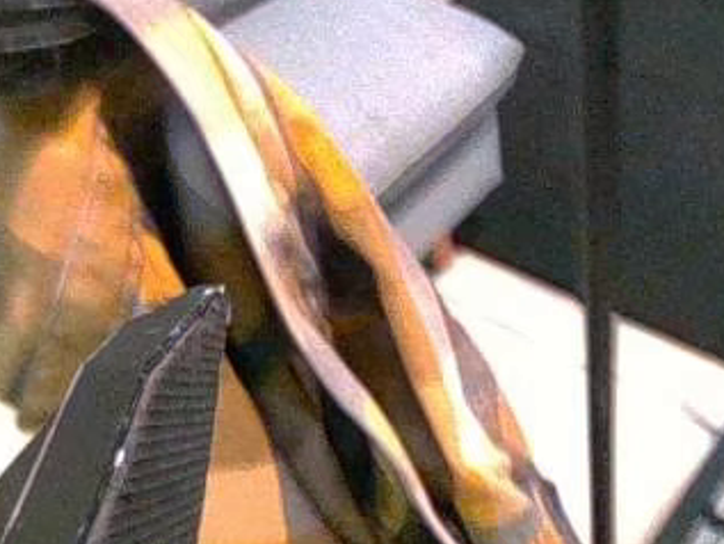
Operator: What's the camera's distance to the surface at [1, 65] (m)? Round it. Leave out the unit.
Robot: 0.24
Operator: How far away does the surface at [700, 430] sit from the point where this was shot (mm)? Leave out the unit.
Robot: 973
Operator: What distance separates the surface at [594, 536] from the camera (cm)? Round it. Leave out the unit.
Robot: 66
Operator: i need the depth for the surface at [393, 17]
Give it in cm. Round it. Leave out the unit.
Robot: 101
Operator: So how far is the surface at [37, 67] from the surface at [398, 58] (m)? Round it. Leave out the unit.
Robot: 0.75
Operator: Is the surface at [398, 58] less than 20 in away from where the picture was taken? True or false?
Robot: False
